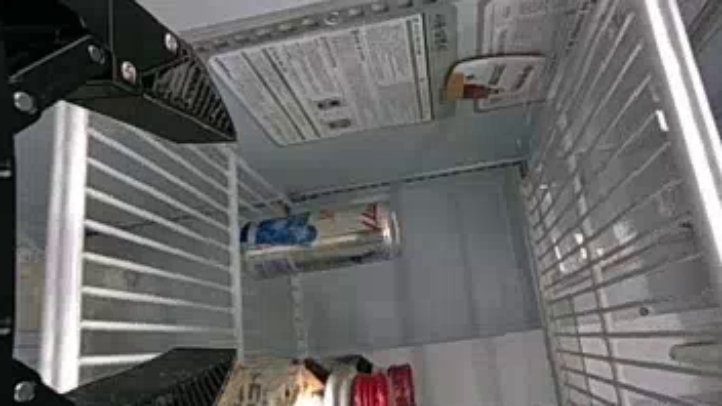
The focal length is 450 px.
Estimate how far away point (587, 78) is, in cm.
28.4
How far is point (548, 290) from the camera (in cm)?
46.8
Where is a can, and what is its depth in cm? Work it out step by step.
Pixel: (318, 240)
Edges: (243, 250), (396, 229)
Apparent size = sqrt((396 - 243)**2 + (250 - 229)**2) = 154 px
True size ~ 13.0 cm
Distance = focal length * true size / apparent size = 450 * 13.0 / 154 = 38.0 cm
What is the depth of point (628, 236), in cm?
26.7
